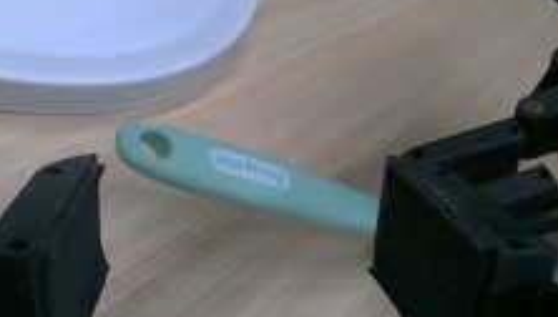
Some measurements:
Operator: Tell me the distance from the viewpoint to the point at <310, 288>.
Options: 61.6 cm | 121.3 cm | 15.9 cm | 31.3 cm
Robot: 15.9 cm
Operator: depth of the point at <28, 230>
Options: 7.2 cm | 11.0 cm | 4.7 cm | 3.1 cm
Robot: 7.2 cm
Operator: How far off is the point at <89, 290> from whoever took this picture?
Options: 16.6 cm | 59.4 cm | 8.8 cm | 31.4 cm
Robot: 8.8 cm
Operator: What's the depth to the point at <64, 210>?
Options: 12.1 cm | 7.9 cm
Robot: 7.9 cm
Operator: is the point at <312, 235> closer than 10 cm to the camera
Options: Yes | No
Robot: No
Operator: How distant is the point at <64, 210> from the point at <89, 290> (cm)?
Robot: 1.7 cm.
